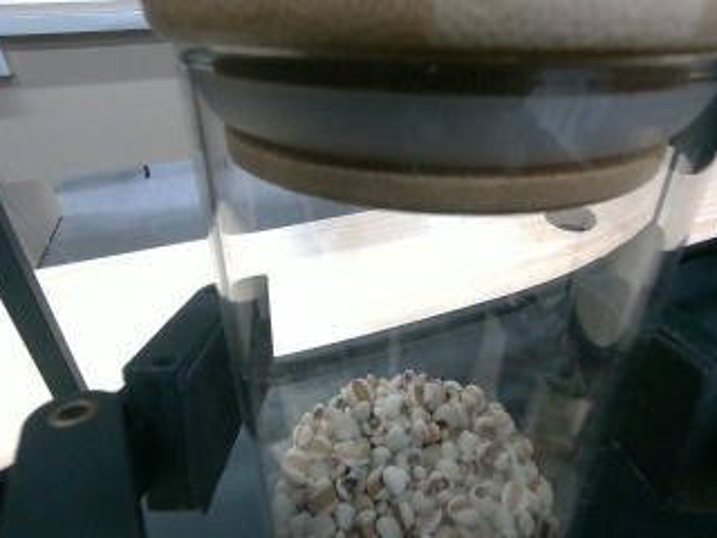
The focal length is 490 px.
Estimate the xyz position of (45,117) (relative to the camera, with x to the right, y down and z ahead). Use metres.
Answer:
(-0.856, -0.416, 1.349)

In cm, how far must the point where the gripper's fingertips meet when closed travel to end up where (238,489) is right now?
13.0

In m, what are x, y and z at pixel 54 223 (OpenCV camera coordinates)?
(-1.109, -0.168, 1.799)

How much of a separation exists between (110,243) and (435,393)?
6.052ft

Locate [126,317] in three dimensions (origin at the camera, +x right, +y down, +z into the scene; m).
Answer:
(-0.147, 0.031, 0.312)

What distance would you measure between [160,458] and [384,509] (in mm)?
35

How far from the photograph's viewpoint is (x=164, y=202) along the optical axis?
6.568 ft

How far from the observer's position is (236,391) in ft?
0.275

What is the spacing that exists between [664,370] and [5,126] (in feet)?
5.383

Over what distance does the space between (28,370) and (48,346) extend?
0.178 feet

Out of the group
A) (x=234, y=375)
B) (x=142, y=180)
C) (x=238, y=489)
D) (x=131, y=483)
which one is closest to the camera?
(x=131, y=483)

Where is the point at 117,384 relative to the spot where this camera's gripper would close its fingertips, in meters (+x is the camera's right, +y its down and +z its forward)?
(-0.141, 0.055, 0.147)

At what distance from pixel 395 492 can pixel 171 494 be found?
0.035 metres

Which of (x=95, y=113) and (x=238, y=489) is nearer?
(x=238, y=489)

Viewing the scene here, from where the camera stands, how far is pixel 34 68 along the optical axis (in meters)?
1.288

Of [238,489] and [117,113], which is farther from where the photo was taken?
[117,113]

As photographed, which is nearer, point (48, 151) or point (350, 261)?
point (350, 261)

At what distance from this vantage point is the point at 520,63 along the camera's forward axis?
0.148 ft

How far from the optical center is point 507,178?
5.2 cm

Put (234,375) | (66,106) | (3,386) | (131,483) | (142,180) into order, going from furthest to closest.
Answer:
(142,180), (66,106), (3,386), (234,375), (131,483)

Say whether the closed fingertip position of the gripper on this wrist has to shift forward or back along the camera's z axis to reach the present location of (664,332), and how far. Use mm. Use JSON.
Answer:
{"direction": "back", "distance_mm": 32}

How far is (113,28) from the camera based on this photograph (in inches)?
51.00

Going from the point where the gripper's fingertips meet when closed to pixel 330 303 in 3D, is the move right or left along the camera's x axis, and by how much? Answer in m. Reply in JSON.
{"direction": "left", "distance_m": 0.018}

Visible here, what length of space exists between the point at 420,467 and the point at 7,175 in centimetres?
165.9

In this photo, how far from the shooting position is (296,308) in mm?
67

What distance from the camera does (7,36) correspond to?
1234 mm

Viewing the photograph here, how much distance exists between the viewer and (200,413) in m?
0.076
